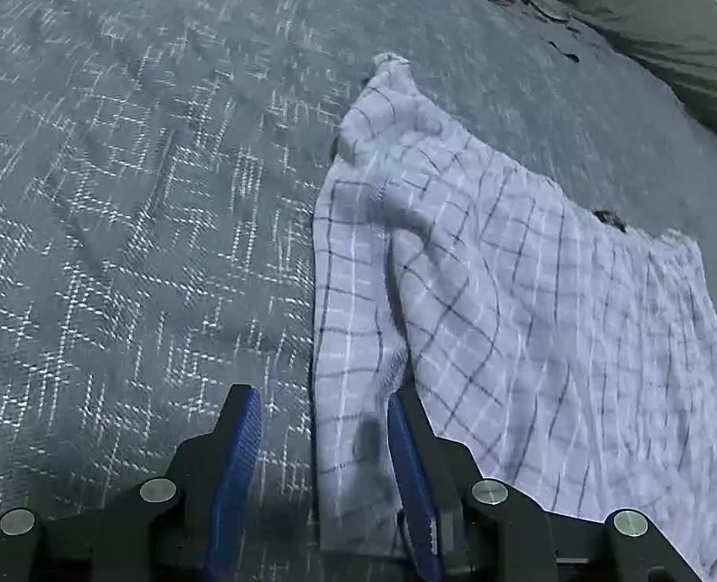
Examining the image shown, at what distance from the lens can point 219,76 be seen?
0.608 feet

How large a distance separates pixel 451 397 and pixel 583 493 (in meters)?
0.074

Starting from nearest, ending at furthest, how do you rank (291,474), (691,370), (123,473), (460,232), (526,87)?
(123,473) → (291,474) → (460,232) → (691,370) → (526,87)

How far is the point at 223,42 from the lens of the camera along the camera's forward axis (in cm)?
19.8

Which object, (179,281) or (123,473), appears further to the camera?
(179,281)

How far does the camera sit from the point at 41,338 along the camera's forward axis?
0.107 meters

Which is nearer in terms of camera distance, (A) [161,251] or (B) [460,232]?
(A) [161,251]

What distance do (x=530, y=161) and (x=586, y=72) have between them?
336 millimetres

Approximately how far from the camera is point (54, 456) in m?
0.099

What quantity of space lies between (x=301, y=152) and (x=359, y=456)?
0.385 feet

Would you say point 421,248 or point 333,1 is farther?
point 333,1

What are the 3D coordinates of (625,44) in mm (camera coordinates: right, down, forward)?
(486, -429, 681)

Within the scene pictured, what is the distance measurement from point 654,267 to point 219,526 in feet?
0.963

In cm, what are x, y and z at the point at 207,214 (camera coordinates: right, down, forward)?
(-5.0, -2.5, 15.1)

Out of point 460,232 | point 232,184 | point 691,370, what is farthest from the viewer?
point 691,370

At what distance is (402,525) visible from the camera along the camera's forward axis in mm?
139

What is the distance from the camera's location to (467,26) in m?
0.375

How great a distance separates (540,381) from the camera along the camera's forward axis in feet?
0.584

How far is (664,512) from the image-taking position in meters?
0.195

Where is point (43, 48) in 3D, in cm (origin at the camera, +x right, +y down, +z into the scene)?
(-12.5, -9.7, 14.4)

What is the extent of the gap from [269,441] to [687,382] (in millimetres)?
255

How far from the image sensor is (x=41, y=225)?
0.118 m

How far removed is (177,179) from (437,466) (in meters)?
0.122
